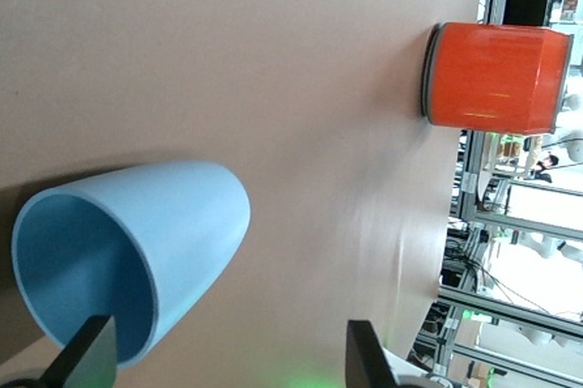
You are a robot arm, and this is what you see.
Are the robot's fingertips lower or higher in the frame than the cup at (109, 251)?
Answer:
Lower
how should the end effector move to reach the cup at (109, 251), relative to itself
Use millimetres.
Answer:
Left 68 mm, up 10 mm, forward 94 mm
